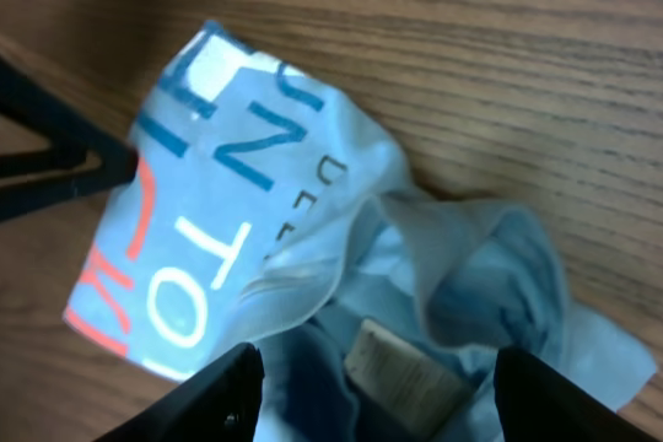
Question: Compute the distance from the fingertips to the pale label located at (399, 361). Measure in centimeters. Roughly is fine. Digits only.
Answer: 5

